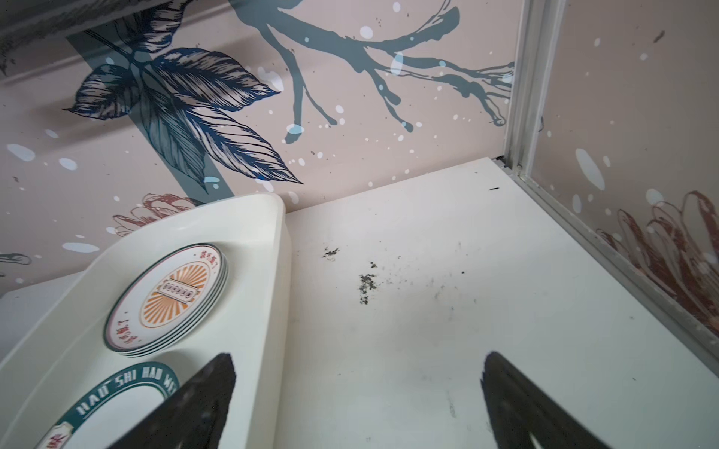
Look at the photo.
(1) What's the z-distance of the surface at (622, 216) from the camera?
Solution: 13.0 in
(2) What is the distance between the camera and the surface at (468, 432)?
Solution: 8.8 in
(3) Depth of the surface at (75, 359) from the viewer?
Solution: 13.6 in
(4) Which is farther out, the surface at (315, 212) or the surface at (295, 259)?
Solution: the surface at (315, 212)
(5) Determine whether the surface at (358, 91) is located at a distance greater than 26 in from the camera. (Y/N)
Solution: N
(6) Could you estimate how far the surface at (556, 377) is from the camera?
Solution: 9.3 in
